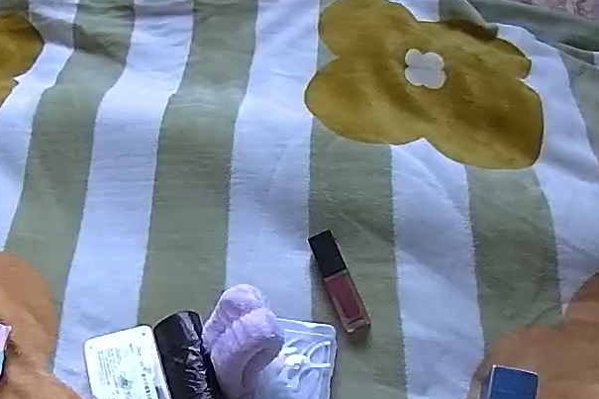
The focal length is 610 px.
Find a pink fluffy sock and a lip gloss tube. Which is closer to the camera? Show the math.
Pink fluffy sock: pixel (239, 335), depth ≈ 41.0 cm
Lip gloss tube: pixel (340, 282), depth ≈ 48.1 cm
Depths: 41.0 < 48.1
Answer: pink fluffy sock
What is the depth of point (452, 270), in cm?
49.5
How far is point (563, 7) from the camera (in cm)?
71.1
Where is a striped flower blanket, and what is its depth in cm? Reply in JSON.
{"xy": [194, 166], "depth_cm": 53.7}
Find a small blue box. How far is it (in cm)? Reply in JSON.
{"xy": [506, 396], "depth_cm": 42.4}
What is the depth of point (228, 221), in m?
0.52
